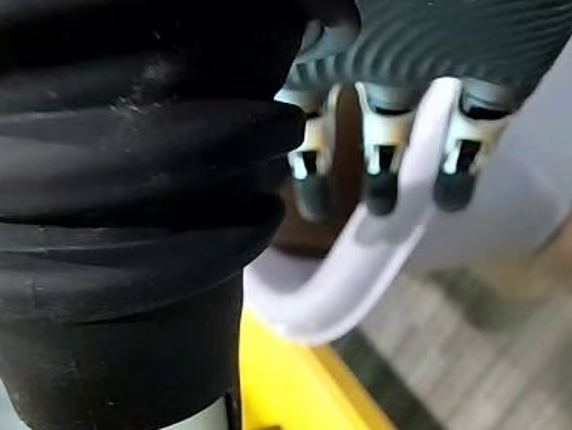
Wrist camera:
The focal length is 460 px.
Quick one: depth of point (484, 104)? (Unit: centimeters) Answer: 12.3
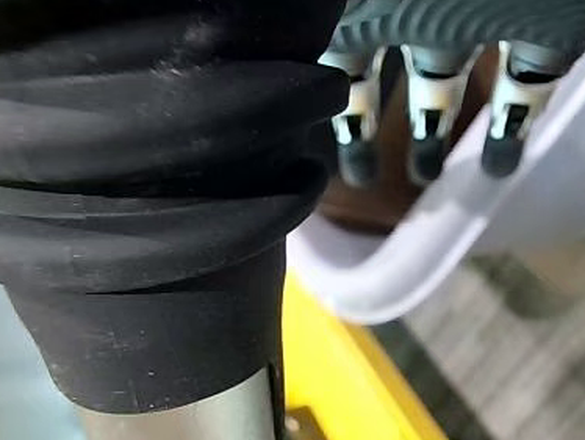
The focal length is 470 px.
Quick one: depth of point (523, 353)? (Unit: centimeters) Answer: 59.6
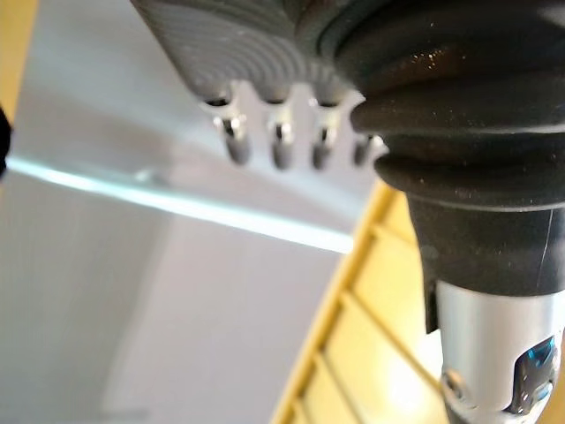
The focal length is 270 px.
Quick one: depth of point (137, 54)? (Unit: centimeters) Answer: 60.7
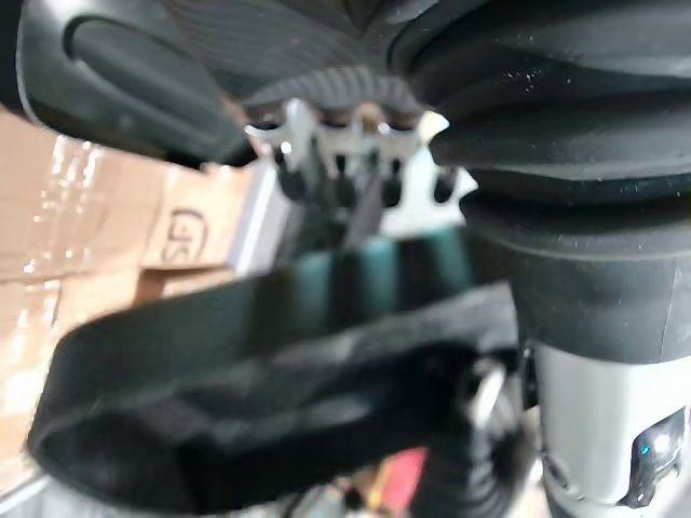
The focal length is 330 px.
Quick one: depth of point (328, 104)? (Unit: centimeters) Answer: 10.0
